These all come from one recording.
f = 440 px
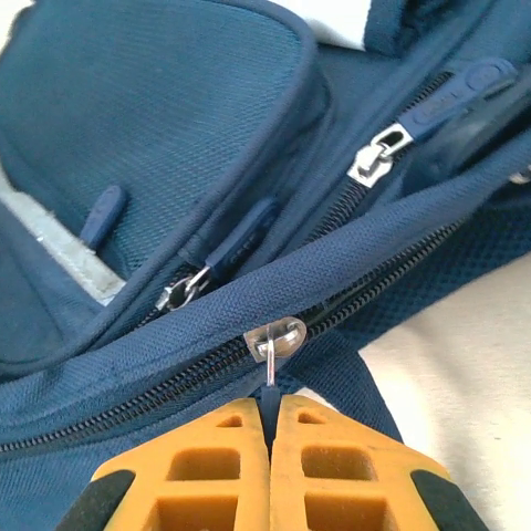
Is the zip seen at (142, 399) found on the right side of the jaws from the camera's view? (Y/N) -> N
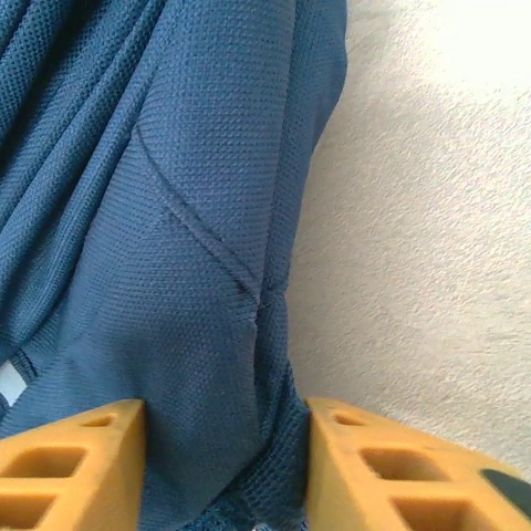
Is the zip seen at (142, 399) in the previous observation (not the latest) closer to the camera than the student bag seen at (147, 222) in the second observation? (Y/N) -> N
